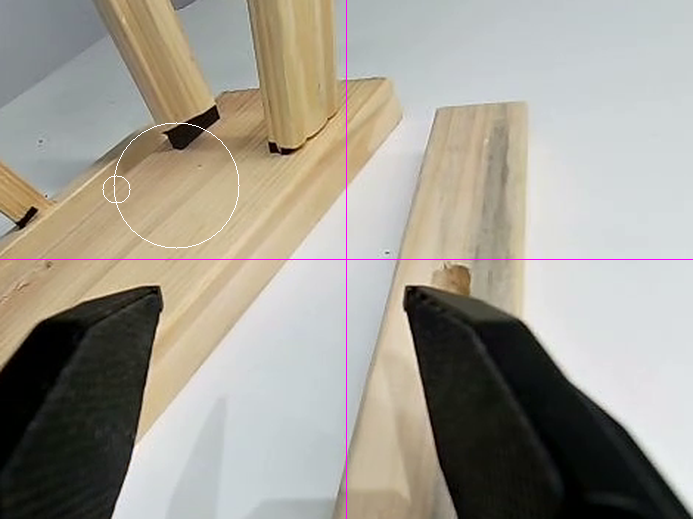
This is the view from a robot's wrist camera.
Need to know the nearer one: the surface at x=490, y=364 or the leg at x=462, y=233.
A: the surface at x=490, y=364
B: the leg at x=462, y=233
A: the surface at x=490, y=364
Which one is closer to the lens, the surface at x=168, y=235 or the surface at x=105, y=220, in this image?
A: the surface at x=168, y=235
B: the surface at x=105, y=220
A: the surface at x=168, y=235
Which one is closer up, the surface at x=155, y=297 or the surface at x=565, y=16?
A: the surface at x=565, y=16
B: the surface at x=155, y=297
B: the surface at x=155, y=297
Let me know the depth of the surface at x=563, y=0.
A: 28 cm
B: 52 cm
A: 28 cm
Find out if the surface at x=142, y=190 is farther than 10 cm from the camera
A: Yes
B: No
A: Yes
